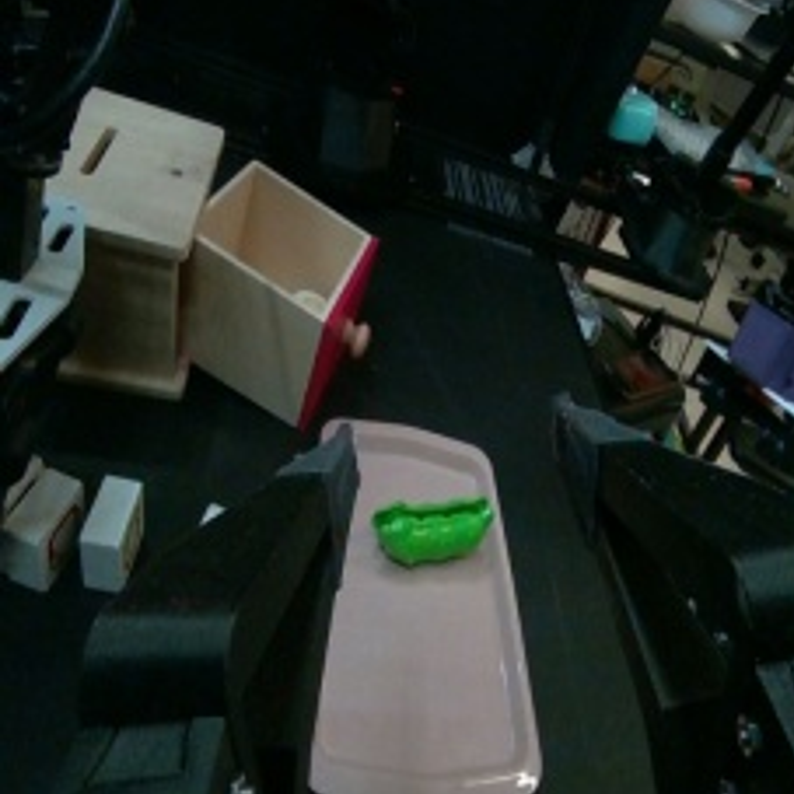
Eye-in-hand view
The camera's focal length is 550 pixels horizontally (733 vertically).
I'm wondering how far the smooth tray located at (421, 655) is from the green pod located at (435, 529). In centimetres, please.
6.4 cm.

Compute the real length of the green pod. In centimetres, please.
8.1 cm.

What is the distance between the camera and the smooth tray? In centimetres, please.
36.3 cm.

